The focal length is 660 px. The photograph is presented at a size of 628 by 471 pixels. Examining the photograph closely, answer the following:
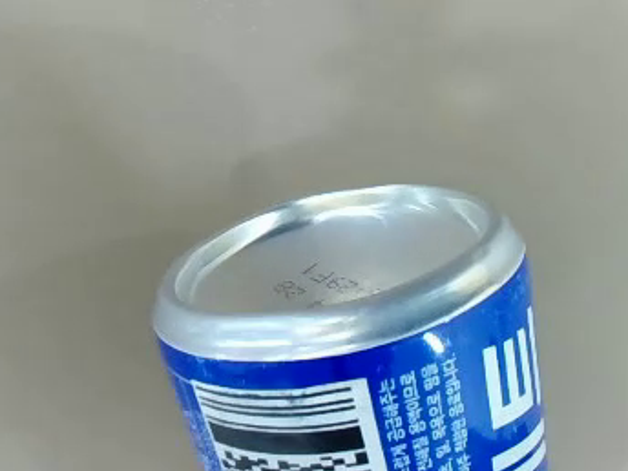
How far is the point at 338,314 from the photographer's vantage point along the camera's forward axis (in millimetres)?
77

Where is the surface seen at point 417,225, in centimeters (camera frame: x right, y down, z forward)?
(1.5, -0.1, 9.8)

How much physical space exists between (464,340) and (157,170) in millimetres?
79

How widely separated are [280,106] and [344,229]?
0.133 feet

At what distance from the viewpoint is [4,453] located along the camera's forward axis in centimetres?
15.9

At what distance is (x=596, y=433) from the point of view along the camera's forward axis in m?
0.18

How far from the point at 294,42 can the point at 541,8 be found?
0.175 feet

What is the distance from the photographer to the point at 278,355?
77 millimetres

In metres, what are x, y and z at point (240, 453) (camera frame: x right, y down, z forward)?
(-0.010, 0.029, 0.084)

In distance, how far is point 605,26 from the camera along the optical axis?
0.13 m

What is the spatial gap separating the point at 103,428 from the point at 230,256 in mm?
84

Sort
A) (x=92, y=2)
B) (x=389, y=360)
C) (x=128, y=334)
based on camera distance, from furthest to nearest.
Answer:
1. (x=128, y=334)
2. (x=92, y=2)
3. (x=389, y=360)

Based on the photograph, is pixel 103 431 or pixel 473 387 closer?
pixel 473 387

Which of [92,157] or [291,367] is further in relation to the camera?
[92,157]

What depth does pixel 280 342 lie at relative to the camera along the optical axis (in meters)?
0.08

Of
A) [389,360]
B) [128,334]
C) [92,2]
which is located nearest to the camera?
[389,360]

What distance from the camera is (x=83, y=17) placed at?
0.388 ft

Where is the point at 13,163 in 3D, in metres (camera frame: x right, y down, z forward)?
(-0.063, -0.015, 0.129)

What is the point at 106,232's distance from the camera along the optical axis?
13.8 cm

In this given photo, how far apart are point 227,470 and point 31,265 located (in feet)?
0.25

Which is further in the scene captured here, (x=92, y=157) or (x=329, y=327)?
(x=92, y=157)

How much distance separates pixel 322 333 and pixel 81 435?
11.0cm

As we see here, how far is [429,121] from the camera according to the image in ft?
0.45
